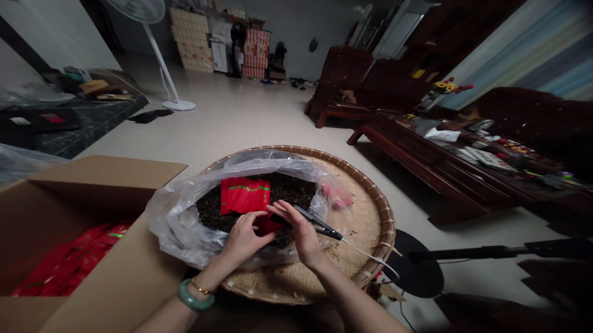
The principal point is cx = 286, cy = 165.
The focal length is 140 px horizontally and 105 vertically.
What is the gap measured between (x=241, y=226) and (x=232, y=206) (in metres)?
0.10

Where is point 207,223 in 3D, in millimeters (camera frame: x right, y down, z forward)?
(-193, 187, 353)

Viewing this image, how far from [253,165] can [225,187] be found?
11.0cm

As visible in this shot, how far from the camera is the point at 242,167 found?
1.270ft

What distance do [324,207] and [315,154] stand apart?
0.38 meters

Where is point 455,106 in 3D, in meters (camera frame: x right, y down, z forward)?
(2.602, -1.218, 2.217)

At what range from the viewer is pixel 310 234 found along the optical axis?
232mm

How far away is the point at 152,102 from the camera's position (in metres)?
1.71

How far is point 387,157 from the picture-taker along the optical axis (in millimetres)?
1524

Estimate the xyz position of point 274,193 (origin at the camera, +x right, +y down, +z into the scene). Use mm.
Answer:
(-38, 119, 470)

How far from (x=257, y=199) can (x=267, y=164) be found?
0.458 ft

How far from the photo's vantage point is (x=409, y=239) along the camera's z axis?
955 millimetres

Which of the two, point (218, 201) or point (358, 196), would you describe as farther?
point (358, 196)

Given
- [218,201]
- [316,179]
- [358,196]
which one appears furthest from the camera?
[358,196]

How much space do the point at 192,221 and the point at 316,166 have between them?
384mm

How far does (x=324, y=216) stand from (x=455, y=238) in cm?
138.7

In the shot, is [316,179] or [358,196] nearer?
[316,179]

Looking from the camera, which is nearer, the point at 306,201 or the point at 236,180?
the point at 236,180

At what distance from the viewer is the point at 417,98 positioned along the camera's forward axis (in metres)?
2.55

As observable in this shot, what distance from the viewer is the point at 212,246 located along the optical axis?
0.33m

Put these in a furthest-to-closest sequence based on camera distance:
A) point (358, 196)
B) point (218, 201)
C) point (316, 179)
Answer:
point (358, 196)
point (316, 179)
point (218, 201)

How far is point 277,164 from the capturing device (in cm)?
42.7

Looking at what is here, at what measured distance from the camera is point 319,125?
2.01 meters
